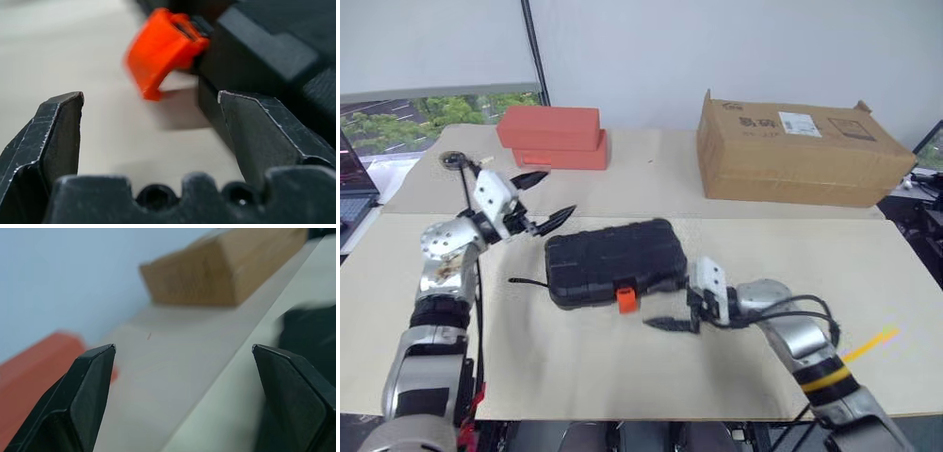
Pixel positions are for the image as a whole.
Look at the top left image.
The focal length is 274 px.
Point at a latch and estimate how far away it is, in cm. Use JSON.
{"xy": [165, 56], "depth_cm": 11.1}
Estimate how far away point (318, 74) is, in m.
0.076
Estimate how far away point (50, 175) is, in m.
0.065
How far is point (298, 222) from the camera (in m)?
0.050
